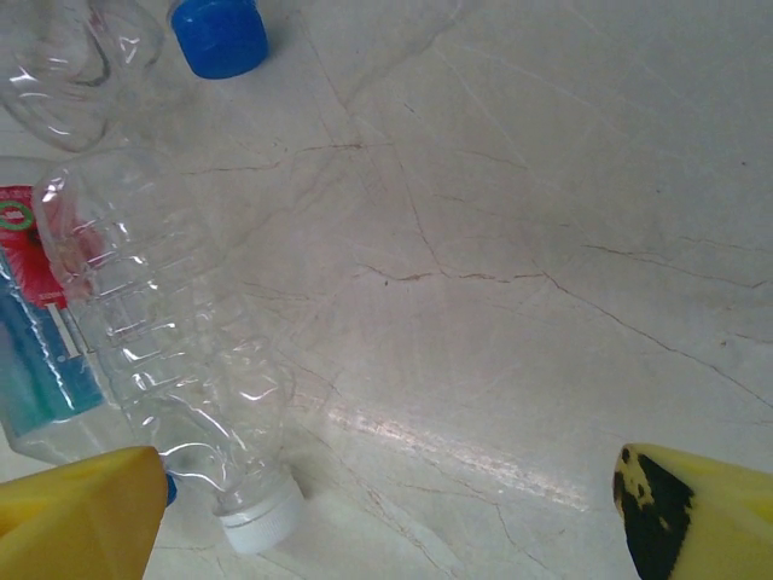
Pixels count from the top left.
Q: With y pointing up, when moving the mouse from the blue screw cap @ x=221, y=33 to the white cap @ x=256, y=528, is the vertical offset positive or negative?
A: negative
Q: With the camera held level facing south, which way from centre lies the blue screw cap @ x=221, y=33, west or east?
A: east
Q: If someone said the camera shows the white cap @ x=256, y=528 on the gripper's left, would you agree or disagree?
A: agree
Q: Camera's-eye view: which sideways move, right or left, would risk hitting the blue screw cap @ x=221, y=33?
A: left
